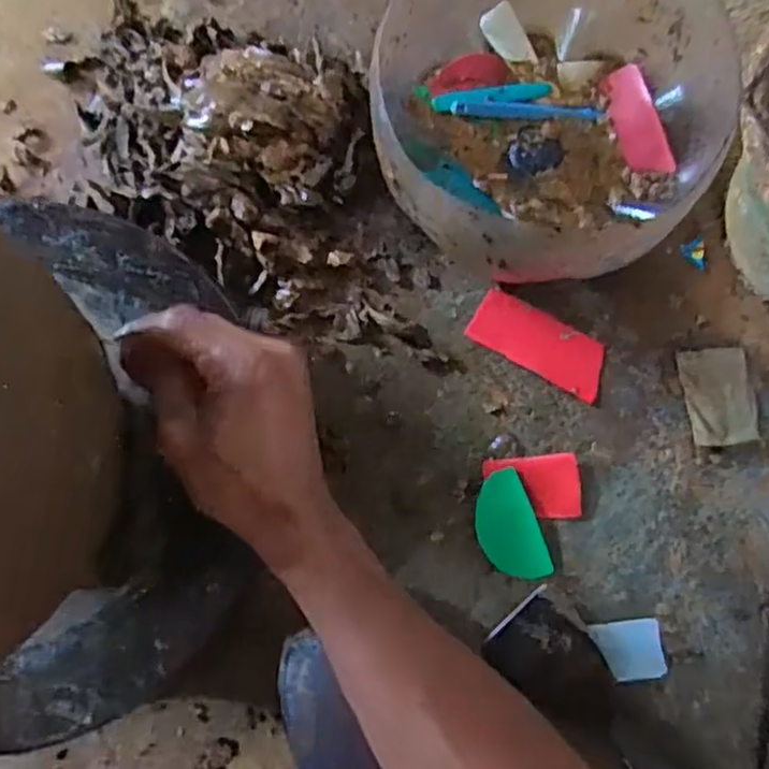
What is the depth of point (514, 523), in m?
0.535
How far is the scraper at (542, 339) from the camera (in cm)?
56.7
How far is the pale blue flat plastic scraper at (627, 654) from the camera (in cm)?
51.9
